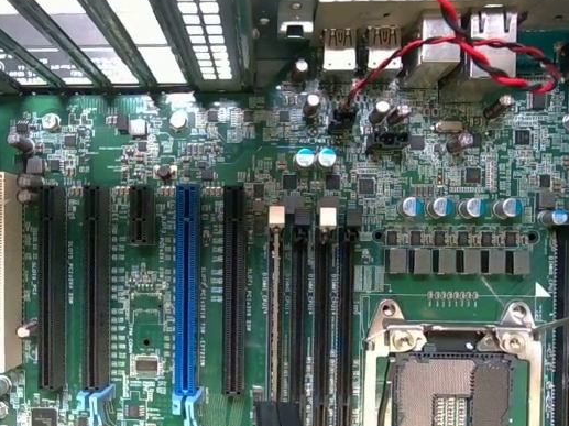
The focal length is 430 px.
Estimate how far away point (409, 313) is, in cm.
18.9
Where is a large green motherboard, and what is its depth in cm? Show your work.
Position in the image: (312, 259)
Edges: (22, 299), (553, 289)
Apparent span = √((553 − 22)² + (299 − 289)²) = 531 px
Physical span ≈ 23.6 cm
Depth = focal length × physical span / apparent span = 430 × 23.6 / 531 = 19.1 cm
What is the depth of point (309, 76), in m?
0.190
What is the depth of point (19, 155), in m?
0.194
